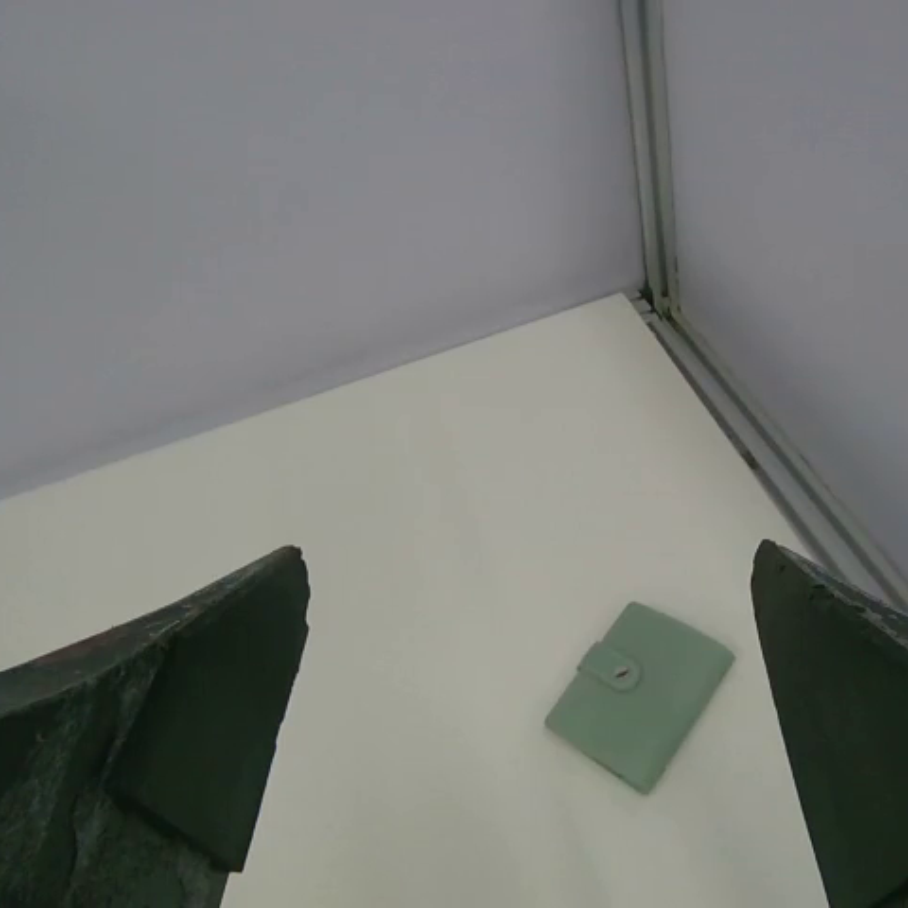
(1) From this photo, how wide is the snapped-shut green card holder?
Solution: 0.080m
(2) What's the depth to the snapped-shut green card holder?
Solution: 0.473m
